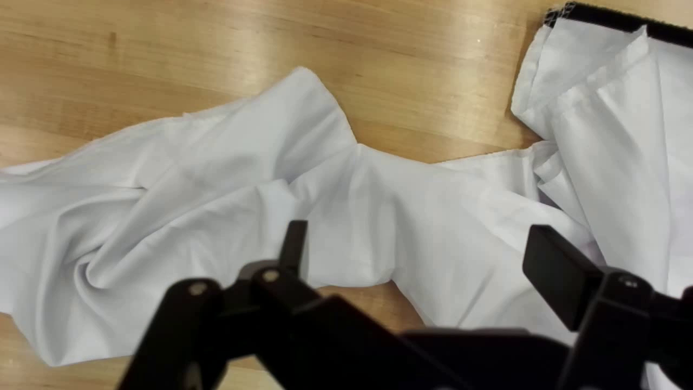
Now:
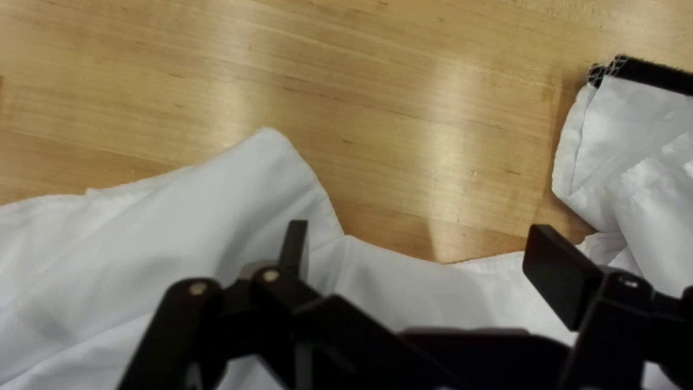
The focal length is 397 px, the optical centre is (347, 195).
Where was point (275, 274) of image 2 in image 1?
on the gripper
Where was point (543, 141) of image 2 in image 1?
[507, 71]
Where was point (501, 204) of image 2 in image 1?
[472, 120]
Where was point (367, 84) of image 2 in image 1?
[373, 29]
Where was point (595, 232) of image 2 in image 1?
[541, 140]
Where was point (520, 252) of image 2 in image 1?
[483, 156]
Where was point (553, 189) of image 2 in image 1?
[511, 109]
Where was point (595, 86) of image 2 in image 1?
[550, 27]
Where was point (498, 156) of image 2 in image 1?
[472, 84]
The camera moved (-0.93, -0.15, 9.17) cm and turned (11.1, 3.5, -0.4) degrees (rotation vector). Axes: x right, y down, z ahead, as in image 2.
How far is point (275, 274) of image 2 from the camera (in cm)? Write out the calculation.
Same point in image 1: it moves with the camera, so can't triangulate
Depth ≈ 11.3 cm
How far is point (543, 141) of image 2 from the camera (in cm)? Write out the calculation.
Same point in image 1: (507, 71)
Lens distortion: small
With the camera's turn undone = (507, 71) rotated by (-11.1, -3.5, 0.4) degrees = (474, 154)
Shift in x = 474 − 543 = -69 px
Pixels from centre = 474 − 347 = 127 px
Depth = (focal length × move right − pixels from centre × move ahead) / shift = (397 × (-0.93) − 127 × 9.17) / (-69) = (-369.21 − 1164.59) / (-69) = -1533.8 / (-69) = 22.2 cm
